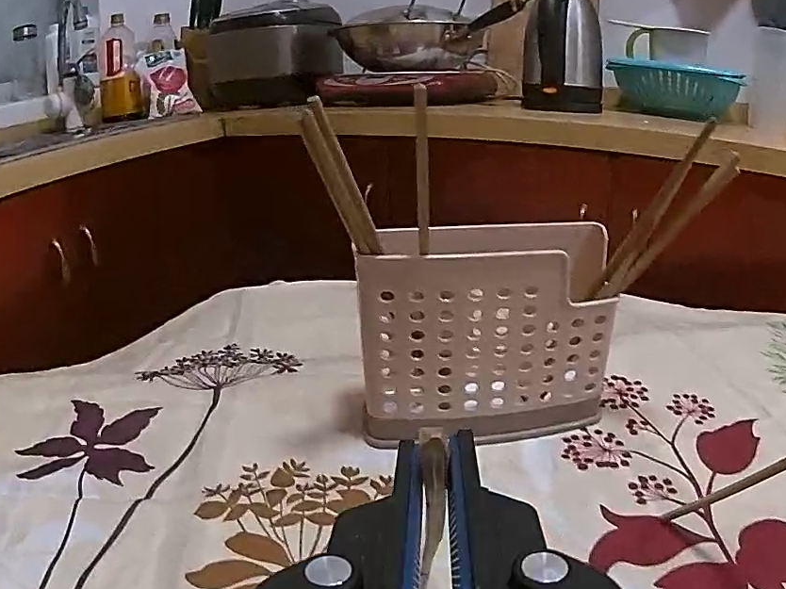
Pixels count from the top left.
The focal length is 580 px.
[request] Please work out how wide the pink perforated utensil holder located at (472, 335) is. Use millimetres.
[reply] ~180 mm
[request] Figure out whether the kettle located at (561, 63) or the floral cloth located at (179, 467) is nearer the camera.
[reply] The floral cloth
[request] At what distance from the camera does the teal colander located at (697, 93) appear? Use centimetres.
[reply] ~93.8 cm
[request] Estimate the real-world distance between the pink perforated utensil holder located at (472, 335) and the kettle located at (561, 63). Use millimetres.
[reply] ~694 mm
